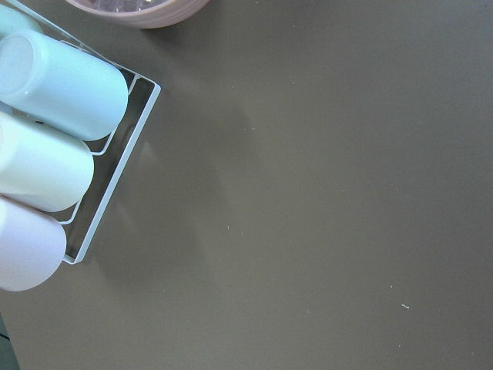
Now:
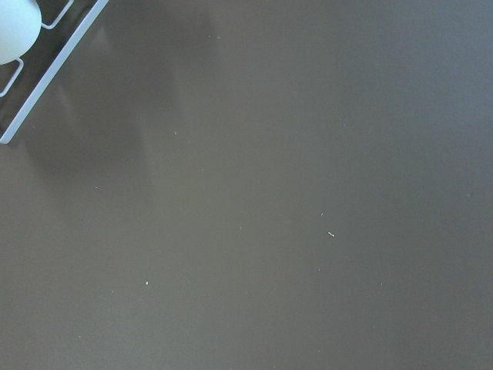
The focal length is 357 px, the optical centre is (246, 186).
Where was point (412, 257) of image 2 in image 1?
out of view
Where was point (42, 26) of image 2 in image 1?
[94, 155]
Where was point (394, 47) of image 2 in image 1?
[435, 101]
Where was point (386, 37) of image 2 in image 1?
[424, 92]
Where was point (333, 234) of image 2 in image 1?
[407, 306]
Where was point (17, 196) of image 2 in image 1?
[96, 308]
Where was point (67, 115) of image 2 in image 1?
[128, 227]
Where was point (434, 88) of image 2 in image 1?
[490, 134]
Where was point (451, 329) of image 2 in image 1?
out of view
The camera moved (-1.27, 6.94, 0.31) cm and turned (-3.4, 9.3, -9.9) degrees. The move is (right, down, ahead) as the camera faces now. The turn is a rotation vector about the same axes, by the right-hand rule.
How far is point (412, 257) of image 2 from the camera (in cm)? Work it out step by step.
In image 1: out of view, so can't triangulate
Estimated depth ~ 39.5 cm
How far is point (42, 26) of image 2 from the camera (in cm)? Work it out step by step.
In image 1: (94, 155)
Lens distortion: small
Without the rotation = (94, 155) rotated by (3.4, -9.3, 9.9) degrees = (29, 96)
Shift in y = 96 - 26 = 70 px
Pixels from centre = 96 - 186 = -90 px
Depth = (focal length * move down - pixels from centre * move ahead) / shift = (357 * 6.94 - (-90) * 0.31) / 70 = (2477.58 - (-27.9)) / 70 = 2505.48 / 70 = 35.8 cm
